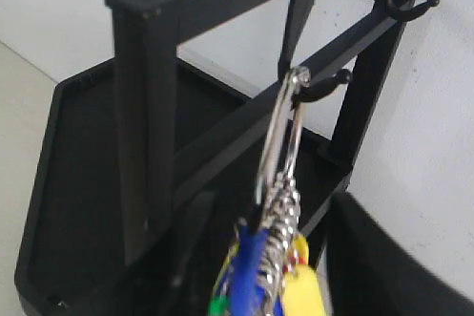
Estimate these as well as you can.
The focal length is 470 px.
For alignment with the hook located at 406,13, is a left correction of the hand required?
No.
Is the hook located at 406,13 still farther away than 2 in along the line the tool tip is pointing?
Yes.
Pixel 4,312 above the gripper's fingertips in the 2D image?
No.
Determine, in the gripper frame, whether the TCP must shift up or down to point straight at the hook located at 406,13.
Up.
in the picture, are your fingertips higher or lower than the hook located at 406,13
Lower.
